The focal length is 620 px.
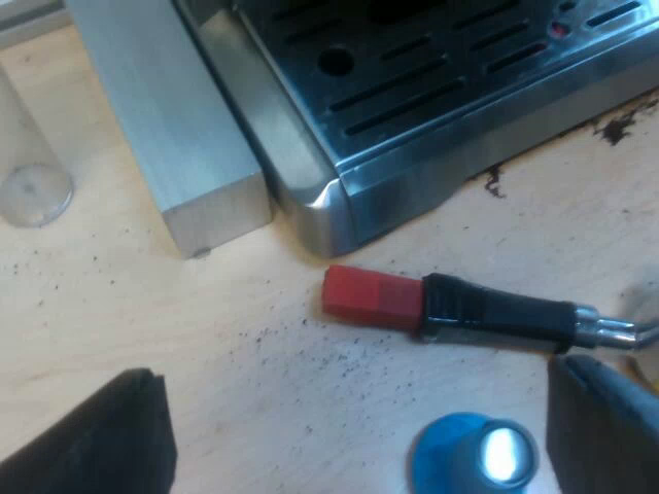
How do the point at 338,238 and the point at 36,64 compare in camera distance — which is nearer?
the point at 338,238

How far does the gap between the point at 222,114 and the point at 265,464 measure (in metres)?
0.168

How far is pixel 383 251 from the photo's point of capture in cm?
33.4

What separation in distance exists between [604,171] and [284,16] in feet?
0.642

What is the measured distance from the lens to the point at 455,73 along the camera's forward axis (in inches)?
12.18

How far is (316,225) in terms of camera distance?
0.298m

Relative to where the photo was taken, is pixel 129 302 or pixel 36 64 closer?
pixel 129 302

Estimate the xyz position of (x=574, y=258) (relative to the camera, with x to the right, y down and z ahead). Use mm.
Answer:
(125, -2, 332)

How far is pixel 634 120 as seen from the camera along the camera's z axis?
0.369m

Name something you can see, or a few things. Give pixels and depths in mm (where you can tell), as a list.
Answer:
- blue tamper (474,456): 226 mm
- clear measuring glass (31,165)

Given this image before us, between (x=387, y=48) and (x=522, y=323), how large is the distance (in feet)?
0.495

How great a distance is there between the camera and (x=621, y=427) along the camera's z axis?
9.1 cm

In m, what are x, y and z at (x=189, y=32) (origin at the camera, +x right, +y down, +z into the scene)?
(-0.078, -0.122, 0.334)

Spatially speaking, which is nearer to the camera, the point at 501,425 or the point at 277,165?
the point at 501,425

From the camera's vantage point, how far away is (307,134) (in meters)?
0.298

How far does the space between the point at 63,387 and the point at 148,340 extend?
1.74 inches

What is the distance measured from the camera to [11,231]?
1.109 feet

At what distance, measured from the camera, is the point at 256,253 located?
33.2 centimetres
